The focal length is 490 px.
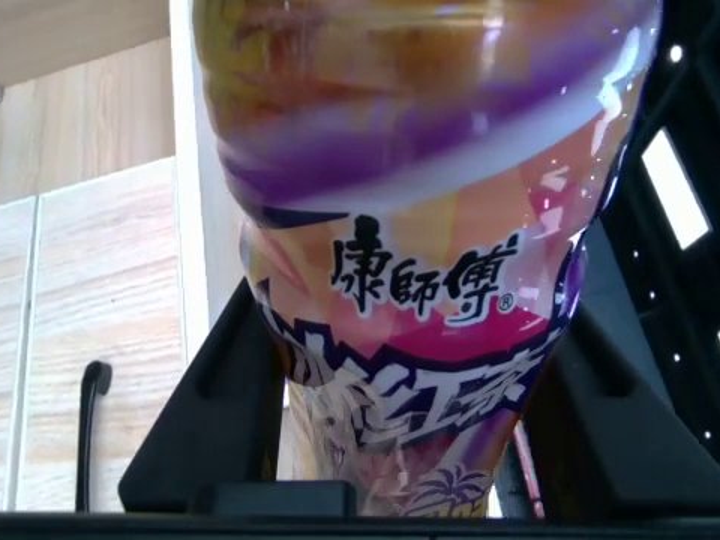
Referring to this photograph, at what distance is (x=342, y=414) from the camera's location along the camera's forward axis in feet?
0.28

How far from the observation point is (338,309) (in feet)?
0.24

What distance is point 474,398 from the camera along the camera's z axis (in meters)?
0.08

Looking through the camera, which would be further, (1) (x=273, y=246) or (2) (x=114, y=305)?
(2) (x=114, y=305)

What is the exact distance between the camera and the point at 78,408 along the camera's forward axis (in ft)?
1.05

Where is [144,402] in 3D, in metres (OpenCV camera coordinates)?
(-0.138, 0.085, 0.311)

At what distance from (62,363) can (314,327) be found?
334 millimetres

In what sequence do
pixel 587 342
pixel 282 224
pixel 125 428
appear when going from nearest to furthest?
pixel 282 224 → pixel 587 342 → pixel 125 428

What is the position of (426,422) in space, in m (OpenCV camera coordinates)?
(0.011, 0.026, 0.083)

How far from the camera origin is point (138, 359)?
0.32 m

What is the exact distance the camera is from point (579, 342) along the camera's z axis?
0.295 ft

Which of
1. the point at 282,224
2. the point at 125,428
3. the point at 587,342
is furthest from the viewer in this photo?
the point at 125,428

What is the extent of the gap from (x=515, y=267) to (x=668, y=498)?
0.117ft

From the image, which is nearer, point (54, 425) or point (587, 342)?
point (587, 342)

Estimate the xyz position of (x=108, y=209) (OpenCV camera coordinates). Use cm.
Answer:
(-19.4, -4.7, 37.4)

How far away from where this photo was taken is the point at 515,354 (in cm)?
7.8

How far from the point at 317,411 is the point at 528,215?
0.05 m

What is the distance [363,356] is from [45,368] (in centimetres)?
34.9

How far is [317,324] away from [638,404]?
0.05 meters

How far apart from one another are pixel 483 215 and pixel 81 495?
32.1cm

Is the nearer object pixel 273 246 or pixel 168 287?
pixel 273 246

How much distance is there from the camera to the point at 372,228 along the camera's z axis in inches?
2.47

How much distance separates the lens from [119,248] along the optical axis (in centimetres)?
35.8
